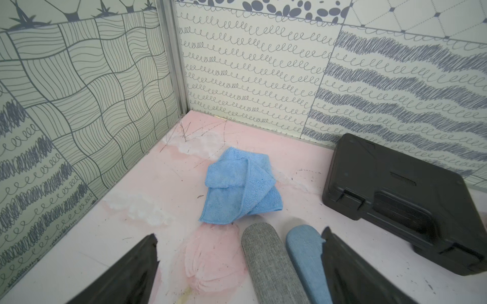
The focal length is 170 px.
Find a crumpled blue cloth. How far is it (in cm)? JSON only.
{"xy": [240, 184], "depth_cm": 34.4}
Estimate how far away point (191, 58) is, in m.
0.488
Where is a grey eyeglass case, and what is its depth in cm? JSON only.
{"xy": [269, 262], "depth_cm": 24.8}
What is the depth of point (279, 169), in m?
0.419
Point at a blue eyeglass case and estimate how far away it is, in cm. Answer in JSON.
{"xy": [303, 252], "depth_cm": 26.1}
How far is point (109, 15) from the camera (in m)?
0.318
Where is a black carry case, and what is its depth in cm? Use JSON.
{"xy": [395, 196], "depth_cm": 30.6}
